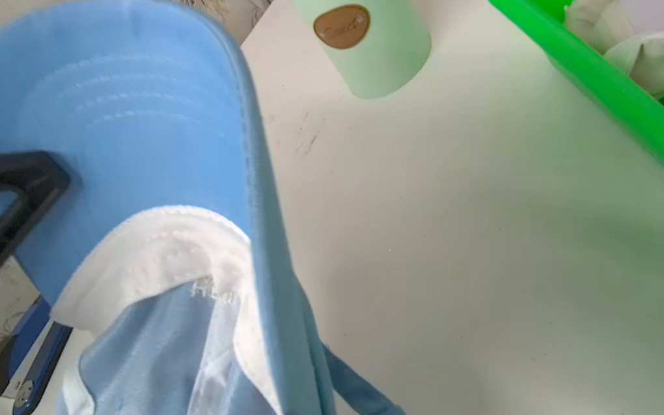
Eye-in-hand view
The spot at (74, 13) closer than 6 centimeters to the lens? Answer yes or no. no
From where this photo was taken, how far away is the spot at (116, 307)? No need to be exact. 19 centimeters
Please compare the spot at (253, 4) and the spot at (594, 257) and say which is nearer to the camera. the spot at (594, 257)
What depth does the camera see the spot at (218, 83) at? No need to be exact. 14 centimeters
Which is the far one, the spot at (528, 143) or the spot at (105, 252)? the spot at (528, 143)
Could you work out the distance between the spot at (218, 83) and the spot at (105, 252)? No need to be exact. 9 centimeters
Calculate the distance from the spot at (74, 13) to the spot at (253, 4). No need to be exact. 72 centimeters
